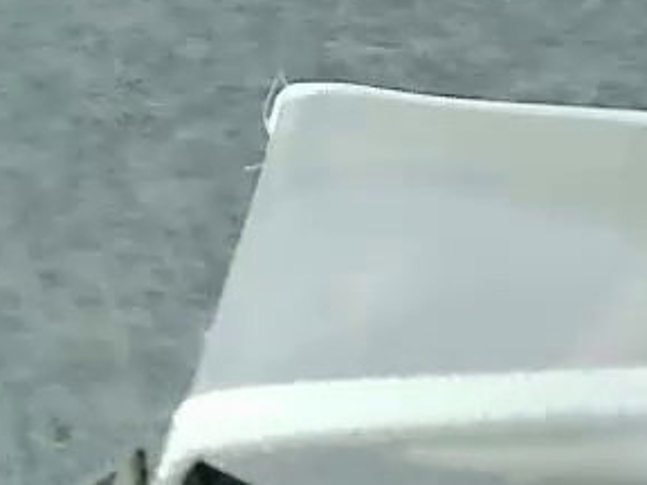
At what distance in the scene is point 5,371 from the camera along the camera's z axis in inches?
9.49

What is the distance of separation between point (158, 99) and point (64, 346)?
0.278 ft

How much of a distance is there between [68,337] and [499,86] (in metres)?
0.140

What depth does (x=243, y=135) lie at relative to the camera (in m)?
0.286

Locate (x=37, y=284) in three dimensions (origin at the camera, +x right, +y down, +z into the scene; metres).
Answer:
(-0.074, 0.011, 0.256)

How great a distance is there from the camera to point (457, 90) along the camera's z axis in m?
0.296

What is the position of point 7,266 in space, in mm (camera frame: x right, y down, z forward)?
(-82, 6, 260)

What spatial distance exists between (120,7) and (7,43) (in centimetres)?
3.6

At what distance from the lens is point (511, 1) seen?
0.318m

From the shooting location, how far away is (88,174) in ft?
0.911

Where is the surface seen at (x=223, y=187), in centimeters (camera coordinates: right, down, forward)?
(-2.7, -1.5, 27.5)

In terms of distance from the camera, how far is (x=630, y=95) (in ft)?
0.956

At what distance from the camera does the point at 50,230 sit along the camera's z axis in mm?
266

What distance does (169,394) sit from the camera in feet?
0.778

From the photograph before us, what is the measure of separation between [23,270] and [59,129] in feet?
0.162

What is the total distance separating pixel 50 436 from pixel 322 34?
14.8 cm

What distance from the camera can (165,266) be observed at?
0.851 ft
